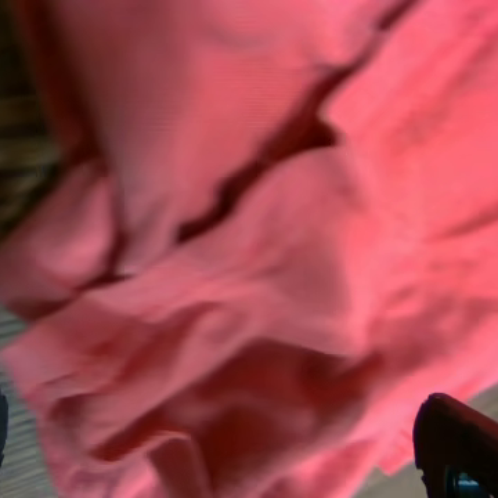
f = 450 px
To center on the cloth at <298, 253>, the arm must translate right.
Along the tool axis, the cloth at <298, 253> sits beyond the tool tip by 0.021m.
